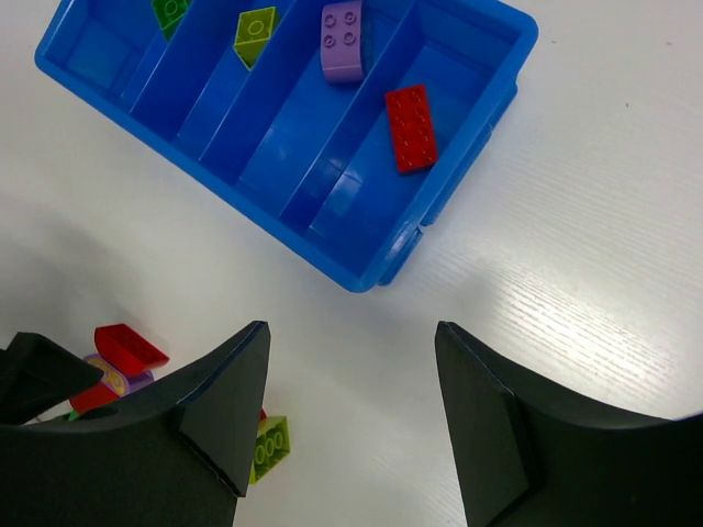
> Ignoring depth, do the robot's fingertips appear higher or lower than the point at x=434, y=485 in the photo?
Higher.
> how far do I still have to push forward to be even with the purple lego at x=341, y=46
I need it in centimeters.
~26.1 centimeters.
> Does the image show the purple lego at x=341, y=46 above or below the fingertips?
Above.
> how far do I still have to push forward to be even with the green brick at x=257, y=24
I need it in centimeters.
~29.1 centimeters.
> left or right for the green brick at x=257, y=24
Left.
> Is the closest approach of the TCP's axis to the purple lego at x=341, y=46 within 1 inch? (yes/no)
Yes.
